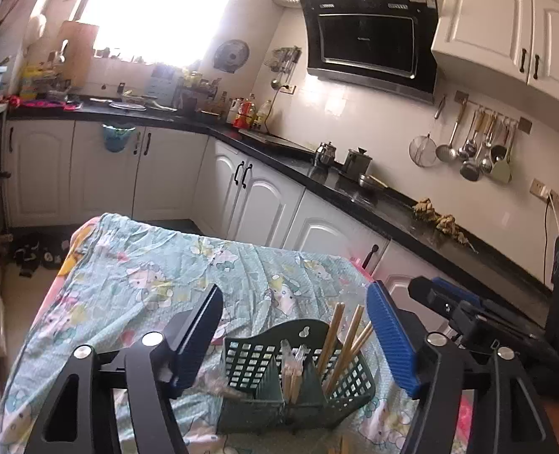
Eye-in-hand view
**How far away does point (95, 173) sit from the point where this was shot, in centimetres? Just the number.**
110.1

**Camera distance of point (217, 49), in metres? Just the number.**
1.638

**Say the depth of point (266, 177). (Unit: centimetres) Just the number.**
114.7

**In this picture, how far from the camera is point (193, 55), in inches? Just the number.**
62.3

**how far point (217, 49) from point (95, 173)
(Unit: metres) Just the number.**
1.319

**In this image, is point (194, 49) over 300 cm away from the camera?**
No

